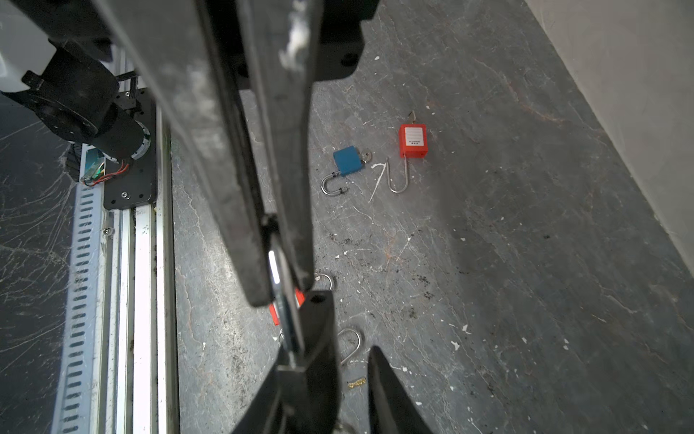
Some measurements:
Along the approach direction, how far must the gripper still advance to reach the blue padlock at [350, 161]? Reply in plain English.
The fingertips would draw even with the blue padlock at [350, 161] after a forward move of 30.8 cm.
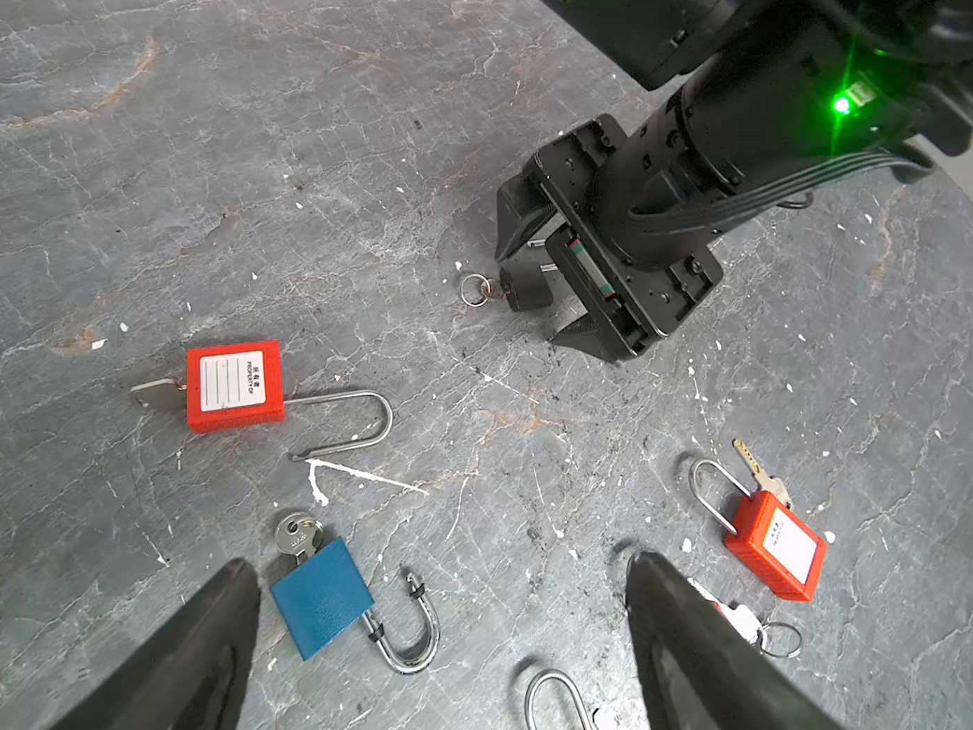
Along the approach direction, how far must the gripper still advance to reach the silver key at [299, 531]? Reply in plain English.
The fingertips would draw even with the silver key at [299, 531] after a forward move of 10.6 cm.
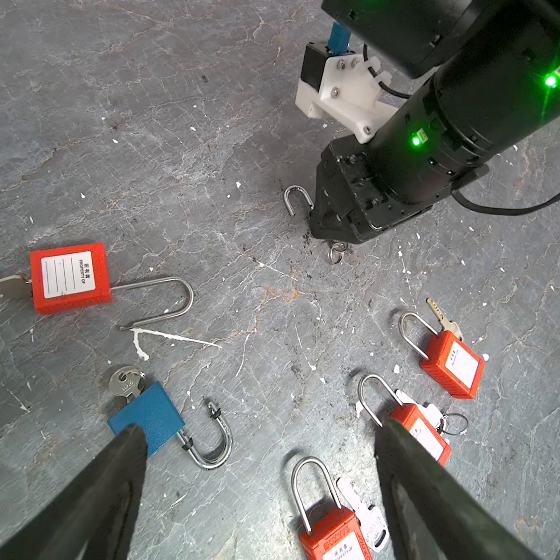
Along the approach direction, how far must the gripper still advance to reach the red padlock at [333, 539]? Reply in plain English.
The fingertips would draw even with the red padlock at [333, 539] after a forward move of 4.9 cm.
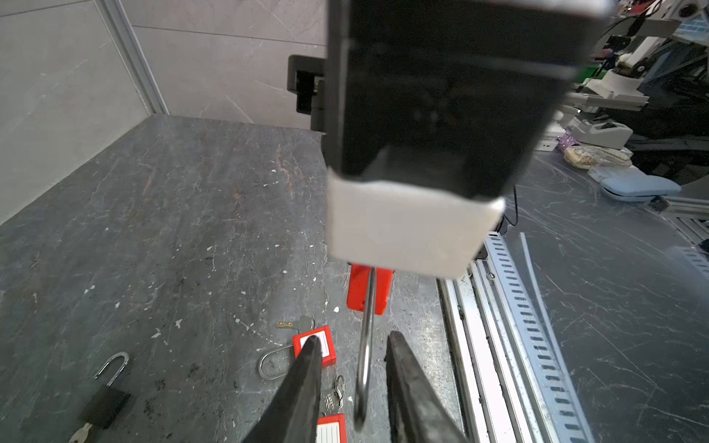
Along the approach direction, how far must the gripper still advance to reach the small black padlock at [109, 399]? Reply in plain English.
The fingertips would draw even with the small black padlock at [109, 399] after a forward move of 8.8 cm.
